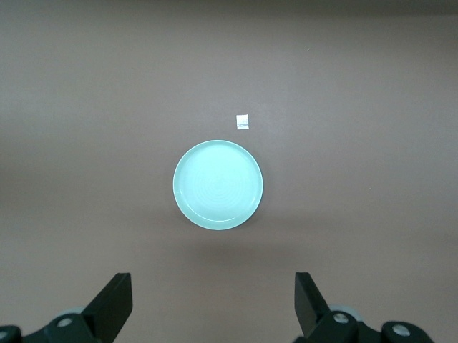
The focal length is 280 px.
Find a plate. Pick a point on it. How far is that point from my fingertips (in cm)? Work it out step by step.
Where the fingertips would meet: at (213, 279), depth ≈ 16.4 cm
Plate: at (218, 176), depth ≈ 57.5 cm
Ahead = object depth - fingertip depth = 57.5 - 16.4 = 41.1 cm
Right of the fingertips ≈ -1.6 cm
Down from the fingertips ≈ -5.8 cm
Straight-line distance = sqrt(ahead^2 + right^2 + down^2) = sqrt(41.1^2 + (-1.6)^2 + (-5.8)^2) = 41.5 cm
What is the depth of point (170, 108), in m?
0.573
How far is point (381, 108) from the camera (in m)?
0.547
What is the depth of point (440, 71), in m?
0.536
